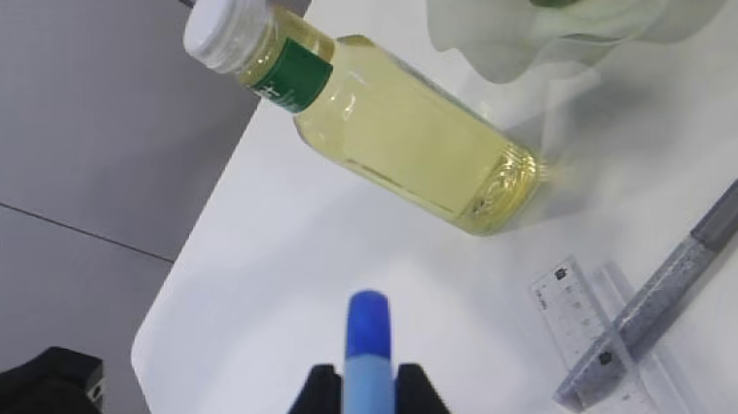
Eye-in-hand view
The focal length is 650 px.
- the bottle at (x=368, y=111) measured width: 60 mm
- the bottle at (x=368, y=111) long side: 210 mm
